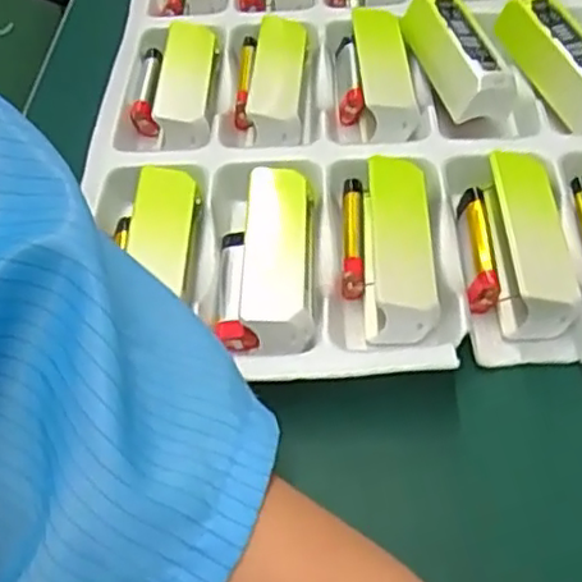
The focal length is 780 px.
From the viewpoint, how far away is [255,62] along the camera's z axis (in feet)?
1.277

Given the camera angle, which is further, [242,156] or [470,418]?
[242,156]

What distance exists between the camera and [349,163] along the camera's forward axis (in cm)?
34.2

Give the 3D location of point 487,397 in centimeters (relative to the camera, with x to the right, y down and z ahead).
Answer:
(7.3, 3.9, 29.1)

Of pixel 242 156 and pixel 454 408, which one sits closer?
pixel 454 408

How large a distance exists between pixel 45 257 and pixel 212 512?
0.079 m

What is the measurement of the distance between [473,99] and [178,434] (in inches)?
8.49

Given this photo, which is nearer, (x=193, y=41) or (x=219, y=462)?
(x=219, y=462)

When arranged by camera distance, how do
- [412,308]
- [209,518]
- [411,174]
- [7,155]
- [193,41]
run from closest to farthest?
[209,518] → [7,155] → [412,308] → [411,174] → [193,41]

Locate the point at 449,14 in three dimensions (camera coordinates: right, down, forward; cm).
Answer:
(7.8, -13.5, 37.8)

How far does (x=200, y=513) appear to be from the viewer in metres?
0.200

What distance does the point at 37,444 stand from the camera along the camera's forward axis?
21.7 cm

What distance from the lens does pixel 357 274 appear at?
0.308 meters

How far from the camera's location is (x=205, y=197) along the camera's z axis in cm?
34.0

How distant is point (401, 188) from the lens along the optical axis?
32.1 centimetres

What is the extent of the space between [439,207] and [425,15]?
0.372 feet

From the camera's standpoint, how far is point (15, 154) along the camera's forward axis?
22.8cm

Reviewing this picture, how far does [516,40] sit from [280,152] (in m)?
0.135

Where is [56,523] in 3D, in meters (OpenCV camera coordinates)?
(-0.058, 0.058, 0.198)

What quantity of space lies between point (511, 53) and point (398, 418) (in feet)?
0.662

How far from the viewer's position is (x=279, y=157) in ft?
1.131

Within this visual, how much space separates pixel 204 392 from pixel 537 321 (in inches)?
5.41

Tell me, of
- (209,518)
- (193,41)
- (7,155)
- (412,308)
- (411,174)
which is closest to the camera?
(209,518)
